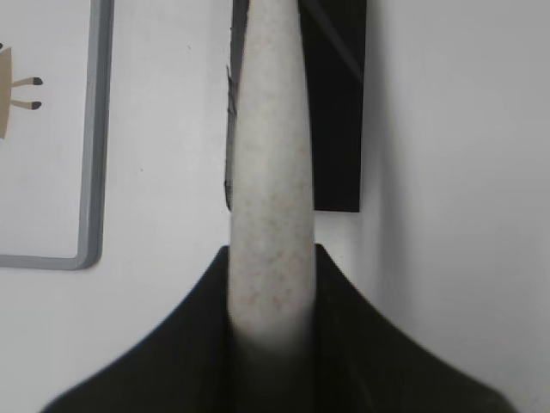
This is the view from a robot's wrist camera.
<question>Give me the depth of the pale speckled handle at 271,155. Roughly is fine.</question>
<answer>about 0.09 m</answer>
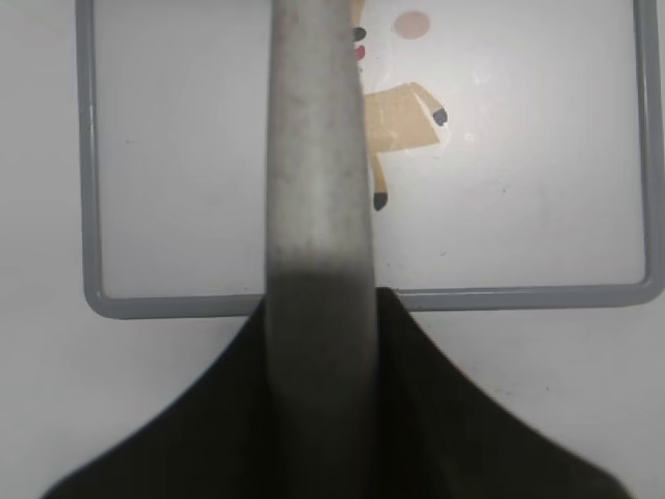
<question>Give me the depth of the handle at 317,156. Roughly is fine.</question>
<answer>about 0.08 m</answer>
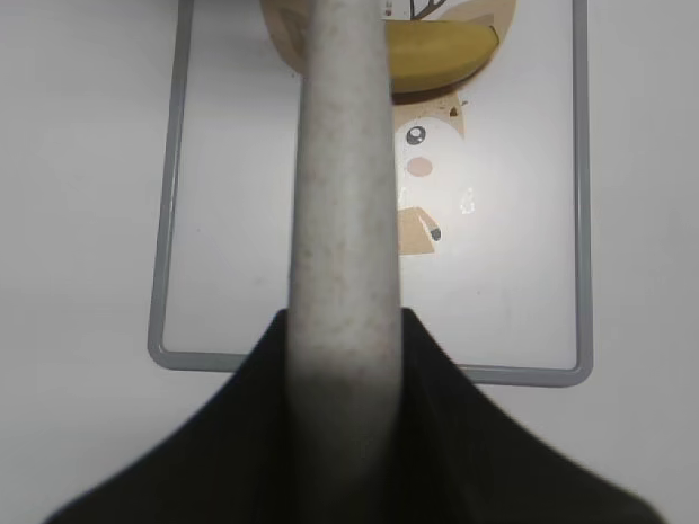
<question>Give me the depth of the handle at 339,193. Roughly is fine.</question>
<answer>about 0.08 m</answer>
